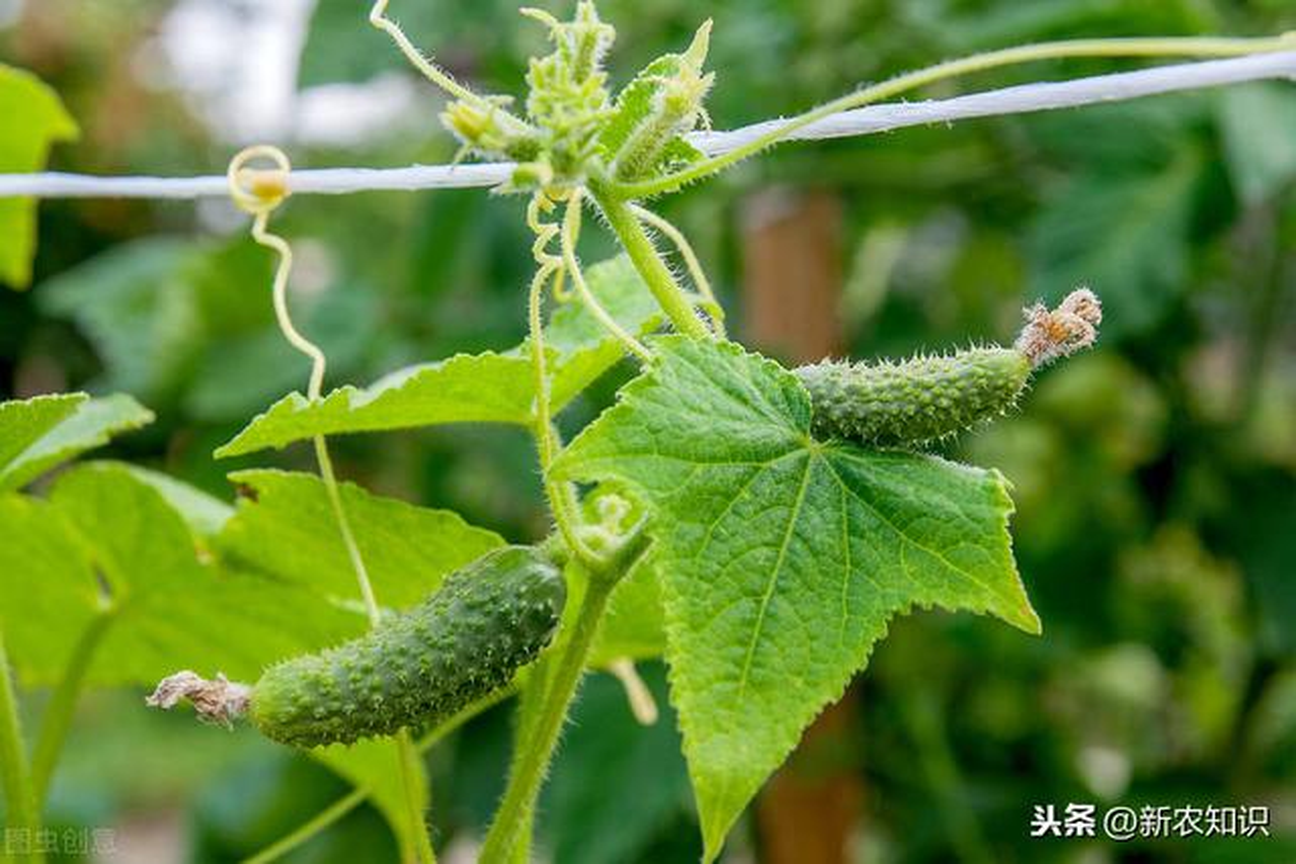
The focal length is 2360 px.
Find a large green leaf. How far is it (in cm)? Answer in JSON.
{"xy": [468, 375], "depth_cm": 40.1}
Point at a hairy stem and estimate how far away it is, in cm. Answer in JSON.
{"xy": [65, 705], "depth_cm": 48.0}
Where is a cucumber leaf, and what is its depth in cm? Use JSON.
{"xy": [318, 551], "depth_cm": 45.1}
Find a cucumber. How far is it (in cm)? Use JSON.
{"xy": [418, 656], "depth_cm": 37.5}
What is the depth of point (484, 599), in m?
0.381
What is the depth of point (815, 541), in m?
0.370
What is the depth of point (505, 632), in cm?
37.8
